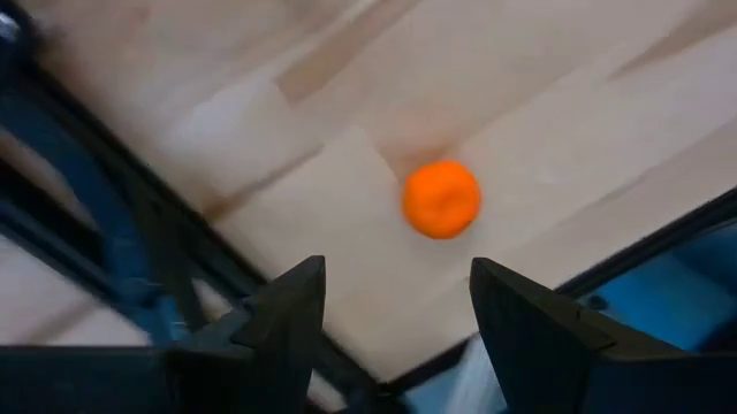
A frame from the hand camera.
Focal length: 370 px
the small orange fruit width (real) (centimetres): 4
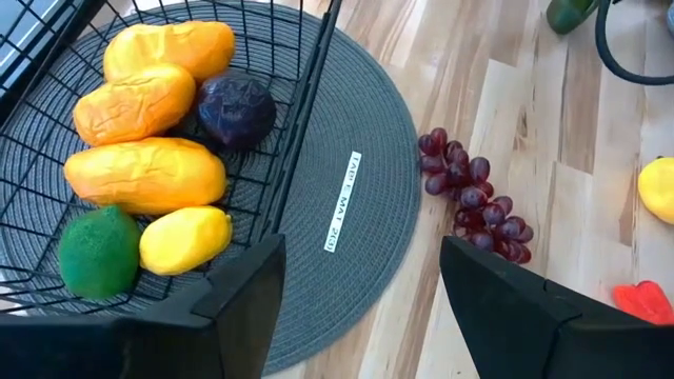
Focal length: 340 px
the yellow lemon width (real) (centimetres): 4
